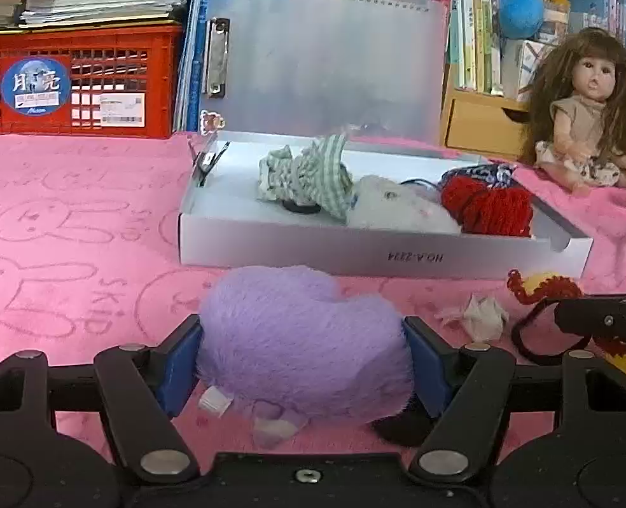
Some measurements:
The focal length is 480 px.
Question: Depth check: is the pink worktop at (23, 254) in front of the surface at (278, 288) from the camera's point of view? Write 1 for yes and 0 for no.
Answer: 0

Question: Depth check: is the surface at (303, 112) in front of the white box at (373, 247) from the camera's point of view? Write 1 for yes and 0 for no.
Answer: 0

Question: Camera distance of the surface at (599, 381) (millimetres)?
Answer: 81mm

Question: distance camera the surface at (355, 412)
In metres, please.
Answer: 0.129m

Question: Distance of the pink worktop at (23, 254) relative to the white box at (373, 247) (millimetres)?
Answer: 230mm

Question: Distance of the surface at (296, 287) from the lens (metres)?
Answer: 0.145m

